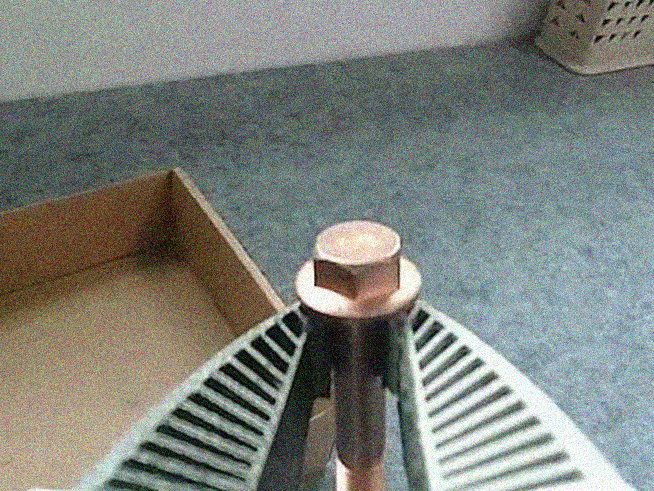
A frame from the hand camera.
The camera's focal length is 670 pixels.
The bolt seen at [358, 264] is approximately 1.5 cm in width.
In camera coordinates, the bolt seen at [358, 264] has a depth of 11.5 cm.
